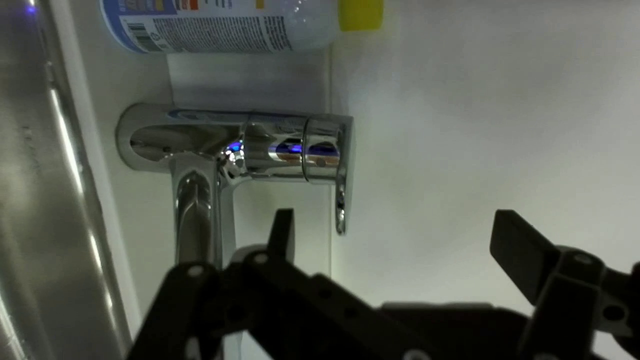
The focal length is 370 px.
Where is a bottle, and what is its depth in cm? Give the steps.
Pixel: (220, 30)
Endpoints: (108, 26), (380, 26)
Span in pixels = 380 - 108 = 272 px
True span ≈ 20.0 cm
Depth = focal length × true span / span in pixels = 370 × 20.0 / 272 = 27.2 cm
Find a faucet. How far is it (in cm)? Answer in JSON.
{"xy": [270, 148], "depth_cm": 27.1}
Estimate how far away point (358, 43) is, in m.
0.32
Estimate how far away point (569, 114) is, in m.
0.31
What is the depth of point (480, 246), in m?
0.36
